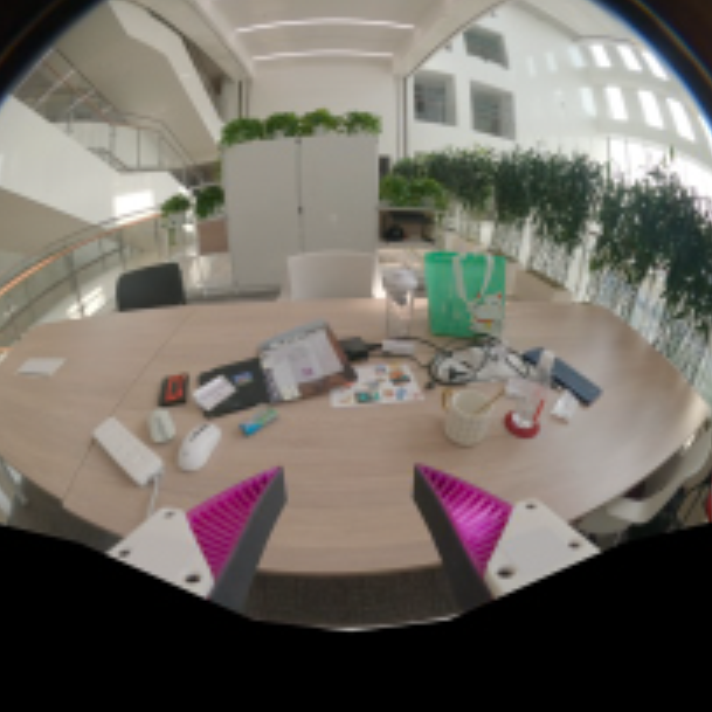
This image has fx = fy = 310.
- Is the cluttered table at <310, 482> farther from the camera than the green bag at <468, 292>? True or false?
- False.
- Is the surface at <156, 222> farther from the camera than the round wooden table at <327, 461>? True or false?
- True.
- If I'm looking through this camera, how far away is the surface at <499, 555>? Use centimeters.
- ~6.7 centimeters.
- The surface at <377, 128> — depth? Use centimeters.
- ~248.8 centimeters.
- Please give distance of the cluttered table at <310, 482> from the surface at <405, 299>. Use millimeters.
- ~550 millimeters.
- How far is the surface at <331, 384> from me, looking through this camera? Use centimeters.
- ~70.0 centimeters.
